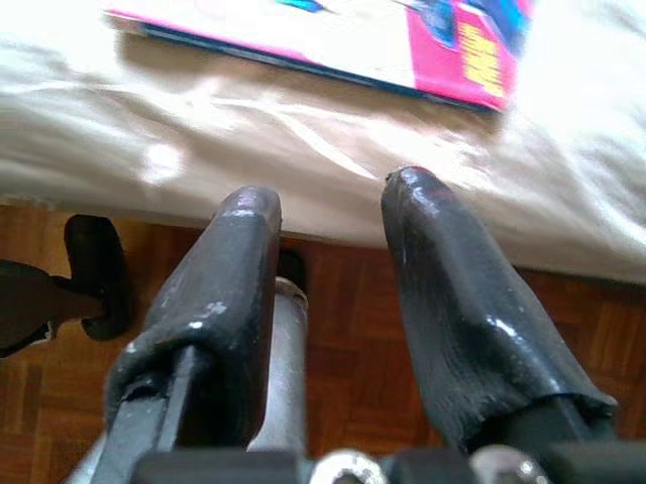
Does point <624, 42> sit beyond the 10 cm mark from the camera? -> Yes
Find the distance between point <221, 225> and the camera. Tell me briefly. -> Around 7.2 cm.
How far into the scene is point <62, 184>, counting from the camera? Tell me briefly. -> Maybe 25.7 cm.
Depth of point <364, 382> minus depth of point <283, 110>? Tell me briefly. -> 67.6 cm, approximately.
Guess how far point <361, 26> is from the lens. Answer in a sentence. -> I'd say 21.1 cm.
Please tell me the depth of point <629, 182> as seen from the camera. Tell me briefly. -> Looks like 22.9 cm.
